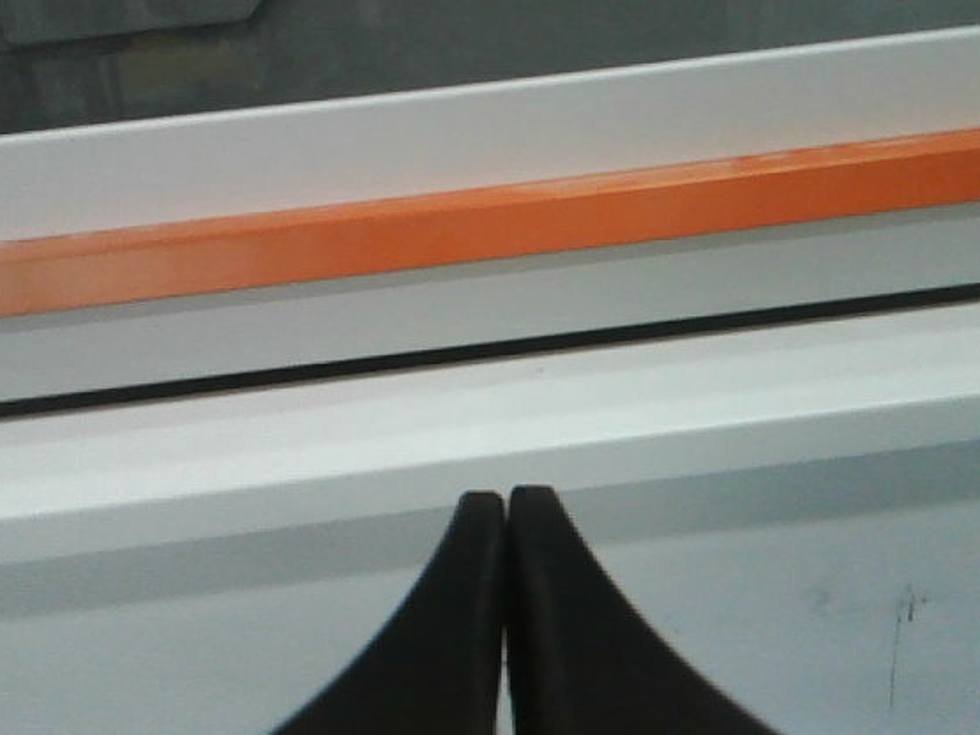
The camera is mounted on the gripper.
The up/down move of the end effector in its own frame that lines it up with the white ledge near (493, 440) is 8 centimetres down.
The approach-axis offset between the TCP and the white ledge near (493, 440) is 16 centimetres.
